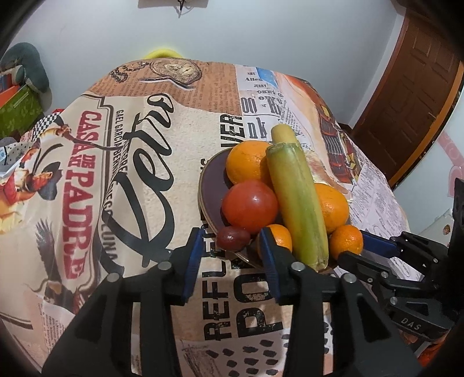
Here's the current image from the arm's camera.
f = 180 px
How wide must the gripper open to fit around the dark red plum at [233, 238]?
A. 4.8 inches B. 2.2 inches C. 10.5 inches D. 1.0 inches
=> D
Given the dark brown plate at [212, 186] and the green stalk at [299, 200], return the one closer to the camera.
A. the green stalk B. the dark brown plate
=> A
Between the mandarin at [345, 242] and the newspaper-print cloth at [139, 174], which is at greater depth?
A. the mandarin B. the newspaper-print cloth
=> B
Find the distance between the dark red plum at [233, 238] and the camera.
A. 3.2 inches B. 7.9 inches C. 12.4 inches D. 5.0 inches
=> D
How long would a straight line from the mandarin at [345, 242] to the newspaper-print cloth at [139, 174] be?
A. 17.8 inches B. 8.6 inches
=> B
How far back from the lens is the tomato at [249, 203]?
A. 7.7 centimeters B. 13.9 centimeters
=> B
